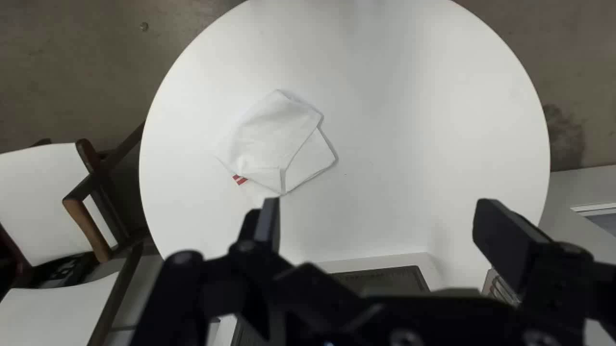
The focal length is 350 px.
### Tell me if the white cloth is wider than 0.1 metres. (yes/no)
Yes.

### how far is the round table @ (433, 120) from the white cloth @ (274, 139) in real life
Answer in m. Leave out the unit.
0.309

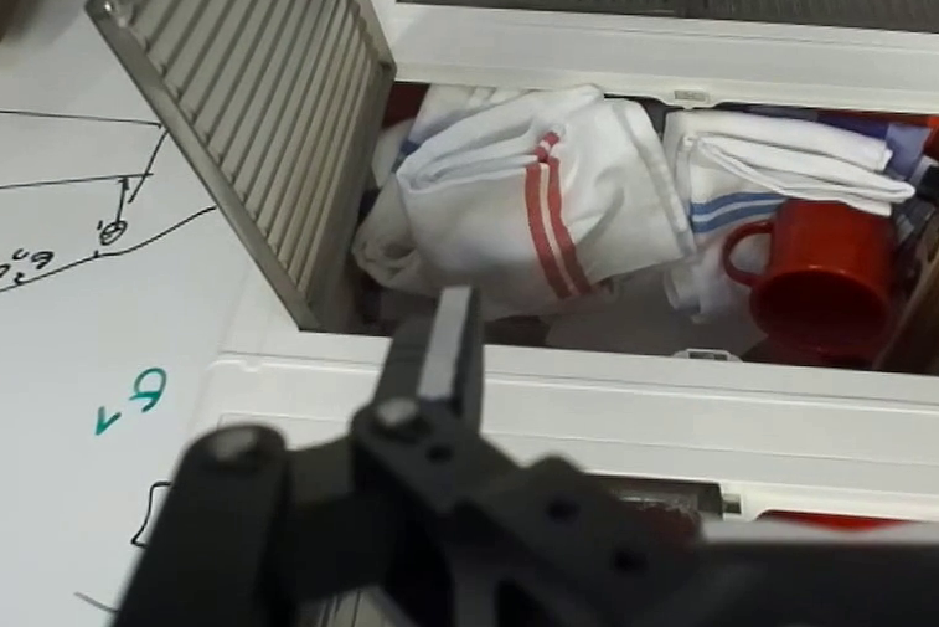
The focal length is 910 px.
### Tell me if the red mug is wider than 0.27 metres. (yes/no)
No.

